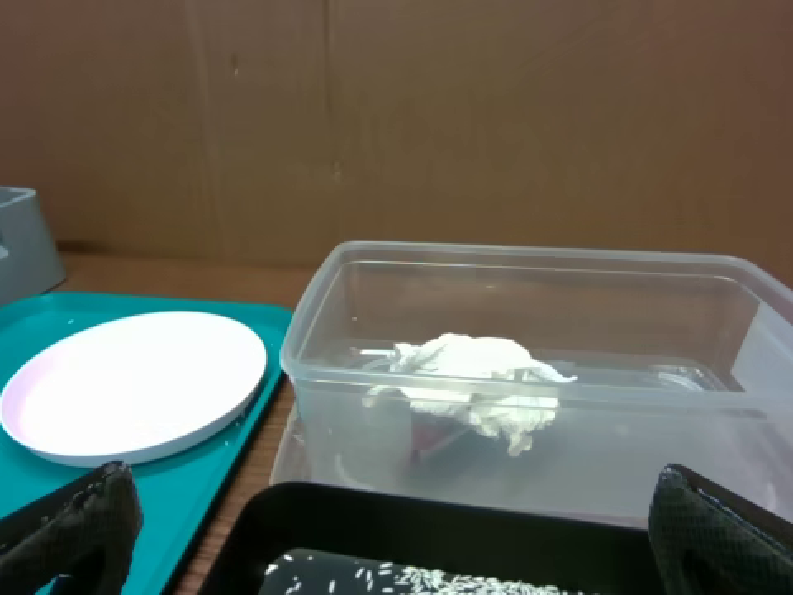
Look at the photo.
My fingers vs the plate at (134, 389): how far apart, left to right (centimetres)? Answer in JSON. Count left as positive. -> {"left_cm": 20}
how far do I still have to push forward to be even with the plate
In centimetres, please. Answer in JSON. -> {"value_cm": 27}
